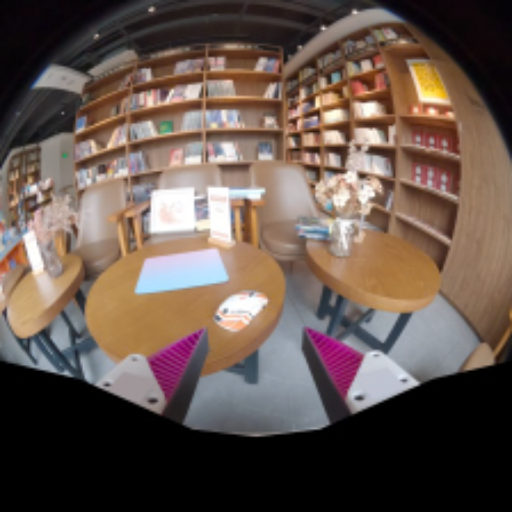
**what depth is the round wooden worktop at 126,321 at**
approx. 35.8 centimetres

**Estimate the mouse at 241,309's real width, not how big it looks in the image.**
approx. 6.5 centimetres

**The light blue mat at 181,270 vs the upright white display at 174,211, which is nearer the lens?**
the light blue mat

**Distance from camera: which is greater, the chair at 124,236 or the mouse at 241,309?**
the chair

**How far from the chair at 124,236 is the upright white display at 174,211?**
approx. 35.6 centimetres

